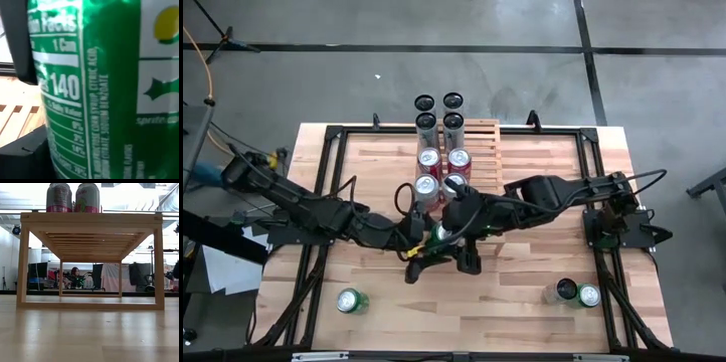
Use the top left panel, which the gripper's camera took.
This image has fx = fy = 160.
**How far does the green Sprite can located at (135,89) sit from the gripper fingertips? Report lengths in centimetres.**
6.6 centimetres

